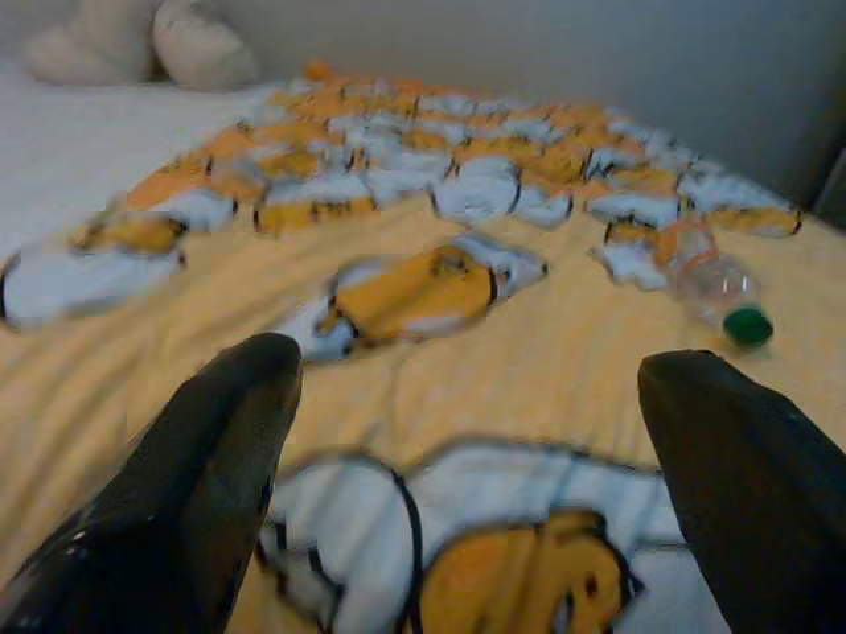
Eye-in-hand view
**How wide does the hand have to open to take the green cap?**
About 0.027 meters across.

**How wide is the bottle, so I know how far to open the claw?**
roughly 0.056 meters

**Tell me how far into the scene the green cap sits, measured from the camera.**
The camera is 0.389 meters from the green cap.

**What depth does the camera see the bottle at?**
0.440 meters from the camera.

